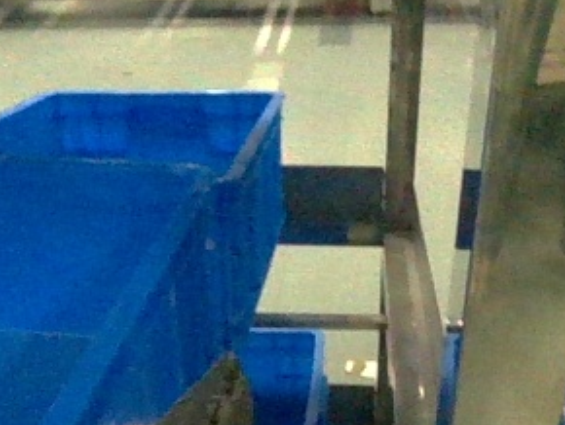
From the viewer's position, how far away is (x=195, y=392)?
8.8 centimetres

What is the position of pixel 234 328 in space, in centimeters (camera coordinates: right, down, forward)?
(-4.2, 10.5, 69.3)

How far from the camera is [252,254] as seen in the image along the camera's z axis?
0.74 m

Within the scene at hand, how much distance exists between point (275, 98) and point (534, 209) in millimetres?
658

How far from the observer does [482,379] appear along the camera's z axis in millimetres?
243

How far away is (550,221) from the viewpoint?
21.4 centimetres

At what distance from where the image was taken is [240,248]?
0.68m

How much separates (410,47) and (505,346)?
0.67 metres

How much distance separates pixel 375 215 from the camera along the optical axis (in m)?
1.01

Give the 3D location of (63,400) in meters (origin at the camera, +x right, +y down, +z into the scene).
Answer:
(-0.101, 0.087, 0.358)

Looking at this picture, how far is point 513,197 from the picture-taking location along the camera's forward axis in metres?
0.21

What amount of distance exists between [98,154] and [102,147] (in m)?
0.01

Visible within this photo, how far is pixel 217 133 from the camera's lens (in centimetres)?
104.6

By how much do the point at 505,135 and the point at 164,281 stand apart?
0.31 metres

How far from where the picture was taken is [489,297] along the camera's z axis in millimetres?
228

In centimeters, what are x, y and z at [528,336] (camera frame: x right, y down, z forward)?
(7.5, 3.8, 23.3)
